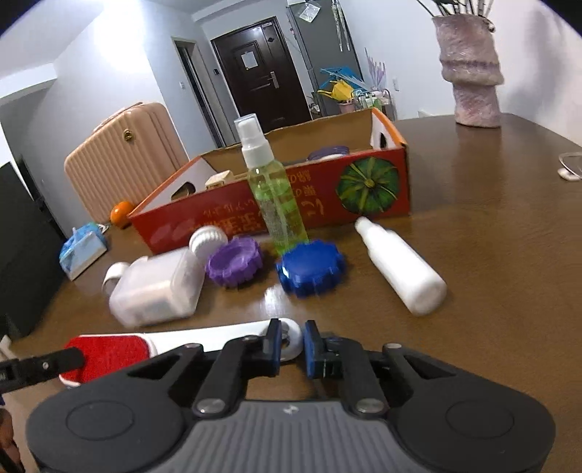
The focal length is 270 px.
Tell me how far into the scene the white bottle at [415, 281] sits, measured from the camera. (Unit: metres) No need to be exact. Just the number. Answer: 0.15
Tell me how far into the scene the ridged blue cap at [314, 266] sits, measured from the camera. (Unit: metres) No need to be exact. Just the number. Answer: 0.20
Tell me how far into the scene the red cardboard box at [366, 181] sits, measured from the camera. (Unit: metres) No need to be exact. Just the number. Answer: 0.23
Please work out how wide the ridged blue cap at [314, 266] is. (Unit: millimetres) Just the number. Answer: 53
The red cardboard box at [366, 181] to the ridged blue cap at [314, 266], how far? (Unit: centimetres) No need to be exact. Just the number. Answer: 9
